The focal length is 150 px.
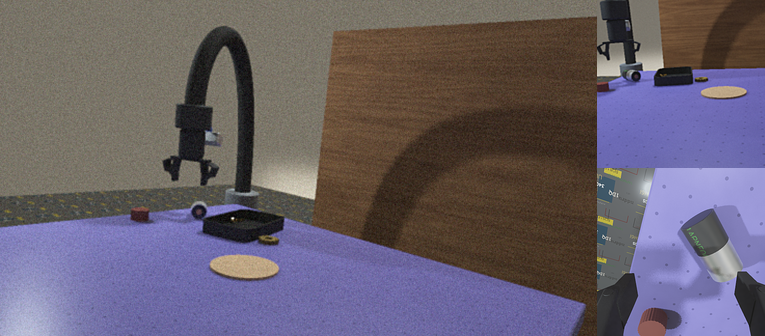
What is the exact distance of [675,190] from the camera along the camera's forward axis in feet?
0.454

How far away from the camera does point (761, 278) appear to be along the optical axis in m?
0.174

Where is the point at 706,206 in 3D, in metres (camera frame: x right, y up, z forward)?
(0.025, 0.043, 0.144)

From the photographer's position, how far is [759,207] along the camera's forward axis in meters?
0.143

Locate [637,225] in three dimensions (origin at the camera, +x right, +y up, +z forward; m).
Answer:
(-0.285, 0.174, 1.009)

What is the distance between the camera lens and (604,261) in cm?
111.8

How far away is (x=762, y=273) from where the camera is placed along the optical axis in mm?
172

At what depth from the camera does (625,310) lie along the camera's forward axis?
0.262ft

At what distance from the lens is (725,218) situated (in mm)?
148

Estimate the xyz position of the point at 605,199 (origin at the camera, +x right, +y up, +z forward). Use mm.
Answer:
(-456, 319, 949)

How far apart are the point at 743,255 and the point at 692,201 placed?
0.080 metres

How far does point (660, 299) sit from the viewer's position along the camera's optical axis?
0.618 ft

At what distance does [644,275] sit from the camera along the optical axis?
0.175m
